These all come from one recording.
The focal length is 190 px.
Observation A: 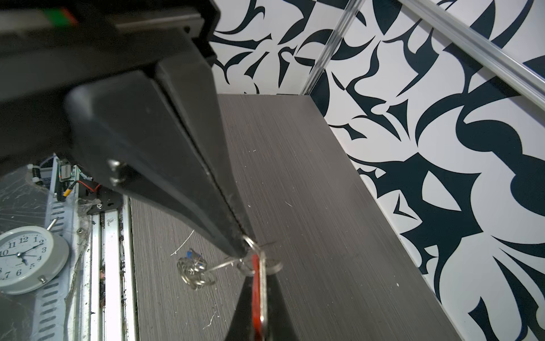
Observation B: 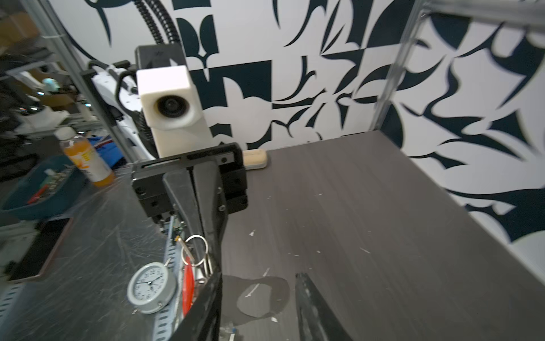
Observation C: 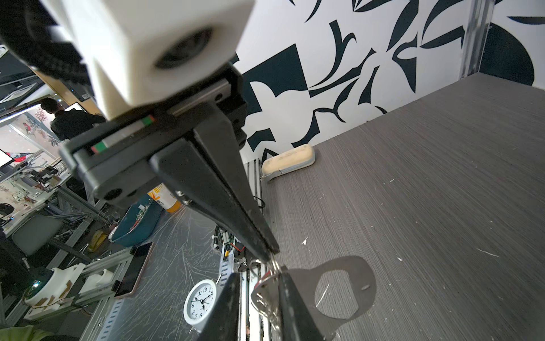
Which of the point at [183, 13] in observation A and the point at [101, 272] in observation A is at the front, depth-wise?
the point at [183, 13] in observation A
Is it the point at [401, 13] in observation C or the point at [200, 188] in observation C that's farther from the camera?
the point at [401, 13] in observation C
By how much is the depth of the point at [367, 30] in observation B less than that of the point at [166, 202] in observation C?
12.3 centimetres
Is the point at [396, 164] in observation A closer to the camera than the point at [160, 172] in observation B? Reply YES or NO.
NO
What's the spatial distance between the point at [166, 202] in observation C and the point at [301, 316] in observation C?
78.3 centimetres
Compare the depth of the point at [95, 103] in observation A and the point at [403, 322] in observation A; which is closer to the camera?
the point at [95, 103] in observation A
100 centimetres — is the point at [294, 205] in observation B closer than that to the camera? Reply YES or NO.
YES
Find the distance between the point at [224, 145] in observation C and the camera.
10.0 centimetres
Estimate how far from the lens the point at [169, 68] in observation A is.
6.3 centimetres
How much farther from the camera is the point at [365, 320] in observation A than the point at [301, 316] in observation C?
38.1 centimetres
